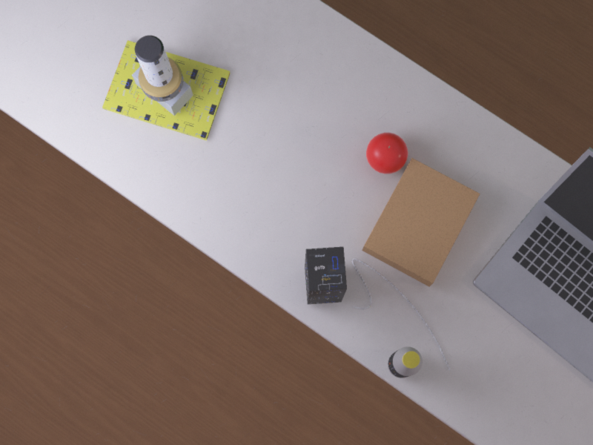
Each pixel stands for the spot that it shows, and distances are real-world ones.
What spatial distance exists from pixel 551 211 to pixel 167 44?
2.807 feet

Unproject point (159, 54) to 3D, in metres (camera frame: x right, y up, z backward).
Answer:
(-0.247, 0.304, -1.655)

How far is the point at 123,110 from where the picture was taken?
1.867 meters

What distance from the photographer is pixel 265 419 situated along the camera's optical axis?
8.163 feet

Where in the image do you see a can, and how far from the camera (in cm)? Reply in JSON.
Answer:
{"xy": [153, 61], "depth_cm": 165.5}

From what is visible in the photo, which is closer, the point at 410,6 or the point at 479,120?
the point at 479,120

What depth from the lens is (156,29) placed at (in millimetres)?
1914

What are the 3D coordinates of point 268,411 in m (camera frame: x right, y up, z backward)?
(-0.076, -0.514, -2.492)

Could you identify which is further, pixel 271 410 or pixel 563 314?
pixel 271 410

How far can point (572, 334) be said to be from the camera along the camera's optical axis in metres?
1.775

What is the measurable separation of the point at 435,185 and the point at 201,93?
51.0 cm

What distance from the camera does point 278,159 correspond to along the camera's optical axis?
1.858 metres

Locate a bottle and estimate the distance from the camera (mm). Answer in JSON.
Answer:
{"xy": [405, 362], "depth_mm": 1614}

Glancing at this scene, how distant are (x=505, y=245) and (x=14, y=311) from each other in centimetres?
142.1

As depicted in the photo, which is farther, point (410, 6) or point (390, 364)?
point (410, 6)

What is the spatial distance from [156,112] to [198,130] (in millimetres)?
93

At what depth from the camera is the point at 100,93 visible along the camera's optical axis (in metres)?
1.885

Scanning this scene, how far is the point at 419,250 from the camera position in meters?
1.769

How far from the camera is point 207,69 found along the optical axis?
188.5cm
